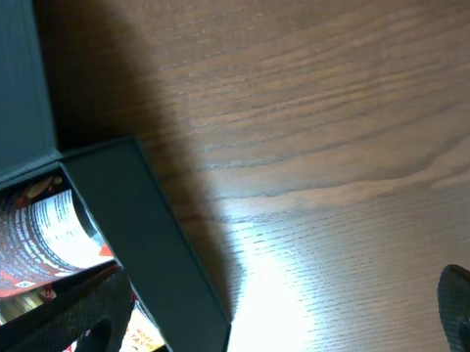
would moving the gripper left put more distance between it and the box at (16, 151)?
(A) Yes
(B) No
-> B
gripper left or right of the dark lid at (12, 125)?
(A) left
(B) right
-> B
